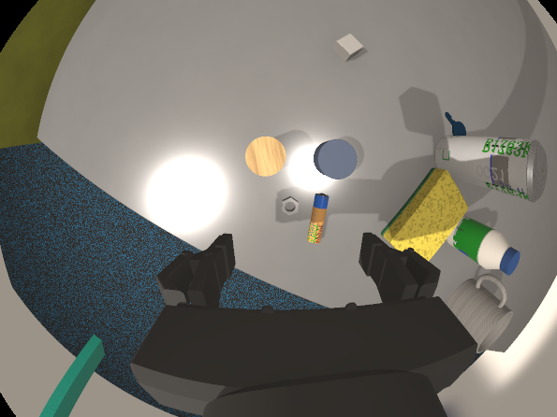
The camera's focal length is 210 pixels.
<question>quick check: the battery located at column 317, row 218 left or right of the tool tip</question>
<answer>I'd say right.</answer>
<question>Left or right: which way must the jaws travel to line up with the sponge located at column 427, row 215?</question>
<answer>I'm going with right.</answer>
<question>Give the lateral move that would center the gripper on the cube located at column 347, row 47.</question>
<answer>It's 5 cm right.</answer>
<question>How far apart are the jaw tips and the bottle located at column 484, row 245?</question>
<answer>I'd put it at 22 cm.</answer>
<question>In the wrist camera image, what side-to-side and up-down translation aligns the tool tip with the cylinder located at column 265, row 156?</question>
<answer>Shift 2 cm left and 7 cm up.</answer>
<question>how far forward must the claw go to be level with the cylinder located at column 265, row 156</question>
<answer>It's 3 cm.</answer>
